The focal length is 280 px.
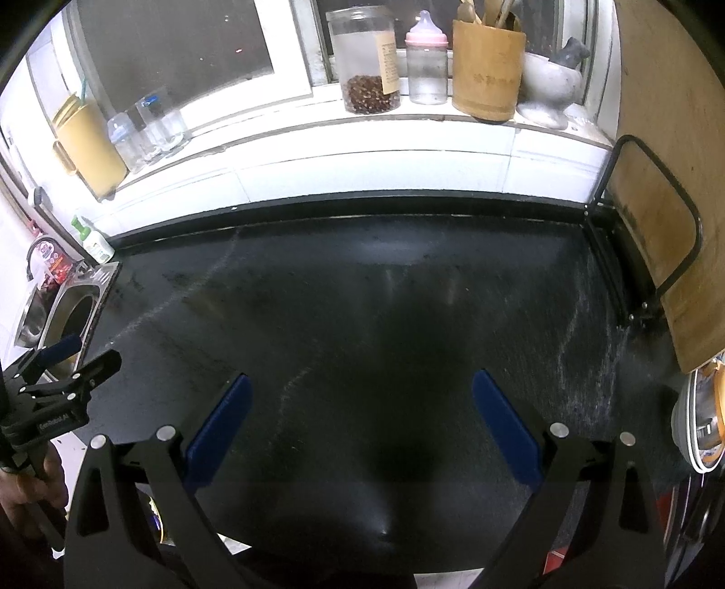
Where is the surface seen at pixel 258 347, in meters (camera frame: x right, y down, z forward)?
(-0.143, 0.068, 0.356)

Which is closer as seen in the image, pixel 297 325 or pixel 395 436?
pixel 395 436

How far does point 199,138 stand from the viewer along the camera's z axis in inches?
15.80

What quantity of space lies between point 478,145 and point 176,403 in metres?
0.582

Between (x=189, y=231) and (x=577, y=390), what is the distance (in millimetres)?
751

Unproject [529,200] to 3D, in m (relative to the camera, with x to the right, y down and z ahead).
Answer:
(0.279, -0.164, 0.389)

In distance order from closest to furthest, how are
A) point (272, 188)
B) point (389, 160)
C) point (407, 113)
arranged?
point (407, 113) < point (389, 160) < point (272, 188)

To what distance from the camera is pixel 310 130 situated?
0.342 m

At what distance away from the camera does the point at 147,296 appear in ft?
1.446

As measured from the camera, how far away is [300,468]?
0.884 feet

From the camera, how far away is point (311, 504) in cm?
24.5

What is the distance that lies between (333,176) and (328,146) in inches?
2.26

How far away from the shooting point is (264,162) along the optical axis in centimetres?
39.2

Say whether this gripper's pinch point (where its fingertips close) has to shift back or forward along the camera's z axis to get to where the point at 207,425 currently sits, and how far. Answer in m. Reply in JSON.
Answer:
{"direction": "back", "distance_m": 0.058}

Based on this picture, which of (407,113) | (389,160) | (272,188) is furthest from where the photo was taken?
(272,188)

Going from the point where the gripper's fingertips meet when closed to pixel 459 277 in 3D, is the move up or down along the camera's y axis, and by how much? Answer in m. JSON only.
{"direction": "up", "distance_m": 0.065}

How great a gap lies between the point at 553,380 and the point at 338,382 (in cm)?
27.1

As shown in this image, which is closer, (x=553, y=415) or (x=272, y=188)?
(x=553, y=415)

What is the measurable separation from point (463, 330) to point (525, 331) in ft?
0.287

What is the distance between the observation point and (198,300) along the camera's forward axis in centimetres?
41.5

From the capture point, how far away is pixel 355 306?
0.371 metres

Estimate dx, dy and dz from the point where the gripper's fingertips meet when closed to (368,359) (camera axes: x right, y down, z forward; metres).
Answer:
(0.004, 0.038, 0.202)

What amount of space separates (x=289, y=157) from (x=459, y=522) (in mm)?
538

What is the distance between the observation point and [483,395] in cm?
10.2

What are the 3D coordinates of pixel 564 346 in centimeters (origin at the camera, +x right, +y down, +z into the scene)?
(26.8, 6.6, 29.9)

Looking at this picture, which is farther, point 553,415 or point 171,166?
point 171,166

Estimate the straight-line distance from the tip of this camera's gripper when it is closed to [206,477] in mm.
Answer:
86
